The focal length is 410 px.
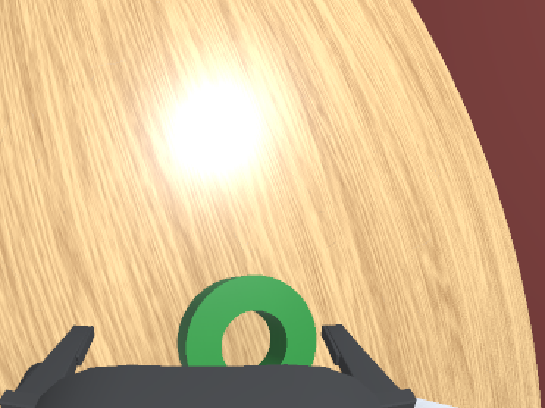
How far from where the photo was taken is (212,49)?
220mm

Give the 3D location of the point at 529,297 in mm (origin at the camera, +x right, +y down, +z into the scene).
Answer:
(418, 144, 557)

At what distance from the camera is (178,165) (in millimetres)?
197

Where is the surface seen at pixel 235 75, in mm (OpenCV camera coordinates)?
(-19, -73, 222)

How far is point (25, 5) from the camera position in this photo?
0.587ft

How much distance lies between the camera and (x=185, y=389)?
0.232 feet

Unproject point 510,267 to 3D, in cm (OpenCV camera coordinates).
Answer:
(19.8, 5.0, 29.5)

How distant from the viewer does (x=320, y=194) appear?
0.750ft

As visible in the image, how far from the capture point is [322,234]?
22.4cm

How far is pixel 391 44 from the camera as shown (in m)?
0.286

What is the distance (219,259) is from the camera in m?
0.196

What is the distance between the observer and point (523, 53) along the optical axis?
465 mm
